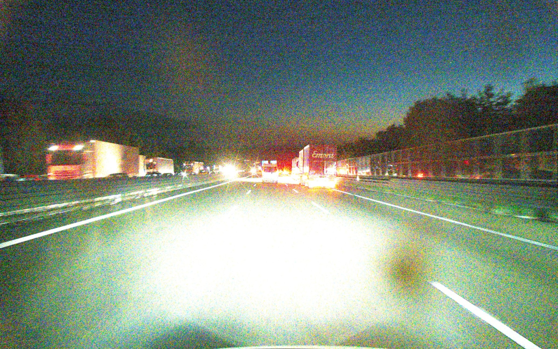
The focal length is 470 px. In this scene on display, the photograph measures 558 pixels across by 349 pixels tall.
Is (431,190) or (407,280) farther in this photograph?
(431,190)

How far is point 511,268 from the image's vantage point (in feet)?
25.7

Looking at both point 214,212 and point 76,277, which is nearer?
point 76,277

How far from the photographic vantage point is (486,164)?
25.4 metres

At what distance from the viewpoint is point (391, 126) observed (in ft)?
191

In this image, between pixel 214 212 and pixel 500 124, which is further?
pixel 500 124

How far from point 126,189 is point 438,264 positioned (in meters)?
17.6

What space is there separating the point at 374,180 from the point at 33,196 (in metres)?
35.8

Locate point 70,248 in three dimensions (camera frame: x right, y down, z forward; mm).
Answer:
(-4190, 1434, 9212)

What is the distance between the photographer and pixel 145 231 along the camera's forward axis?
1184 centimetres

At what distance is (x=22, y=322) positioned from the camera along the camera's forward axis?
15.7ft

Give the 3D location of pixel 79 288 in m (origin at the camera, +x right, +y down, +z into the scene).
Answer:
(-2.67, 1.46, 6.14)

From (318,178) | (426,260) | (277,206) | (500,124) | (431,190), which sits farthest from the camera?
(318,178)

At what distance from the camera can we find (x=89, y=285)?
20.6 ft

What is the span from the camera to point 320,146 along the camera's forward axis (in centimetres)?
4228

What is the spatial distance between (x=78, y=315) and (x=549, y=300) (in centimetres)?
560

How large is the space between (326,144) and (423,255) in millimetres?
33526

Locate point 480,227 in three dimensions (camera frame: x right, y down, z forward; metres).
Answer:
(5.85, 1.58, 13.94)

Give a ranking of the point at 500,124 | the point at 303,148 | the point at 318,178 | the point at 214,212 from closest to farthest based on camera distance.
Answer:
the point at 214,212 < the point at 500,124 < the point at 318,178 < the point at 303,148

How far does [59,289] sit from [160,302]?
4.95 ft

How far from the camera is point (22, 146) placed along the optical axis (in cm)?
6020

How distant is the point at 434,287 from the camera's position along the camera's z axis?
6405 mm

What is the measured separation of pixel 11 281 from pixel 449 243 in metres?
8.69
